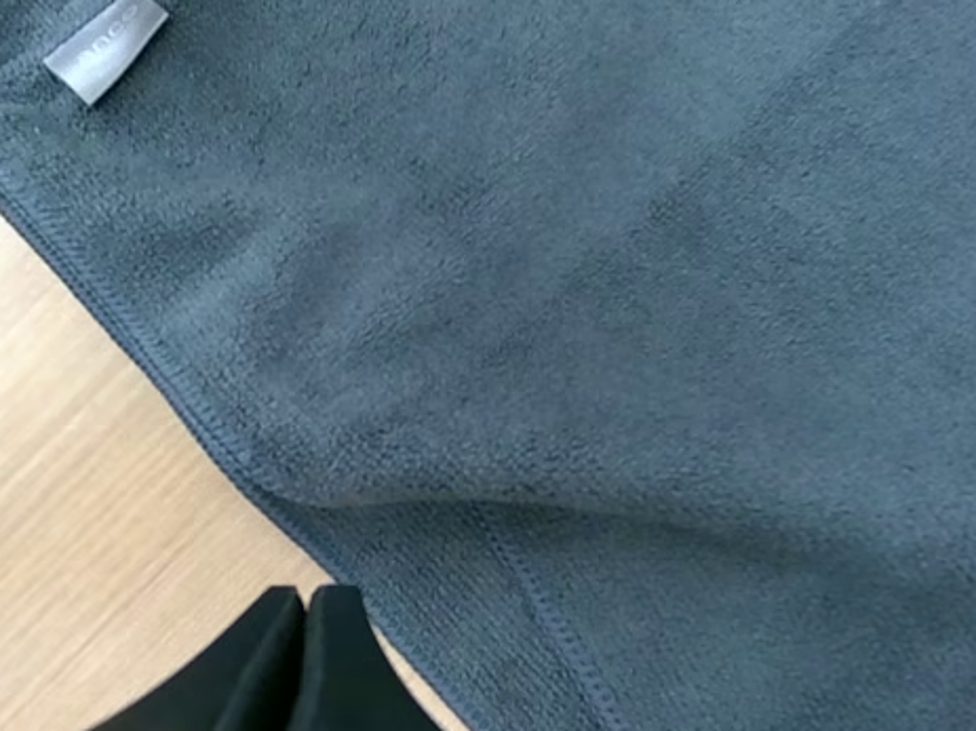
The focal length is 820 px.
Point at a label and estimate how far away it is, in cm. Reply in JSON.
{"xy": [104, 49], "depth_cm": 22.2}
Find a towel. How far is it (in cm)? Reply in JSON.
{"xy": [671, 201], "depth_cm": 20.5}
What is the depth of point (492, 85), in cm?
21.4
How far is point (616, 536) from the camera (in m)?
0.195
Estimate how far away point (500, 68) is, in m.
0.215
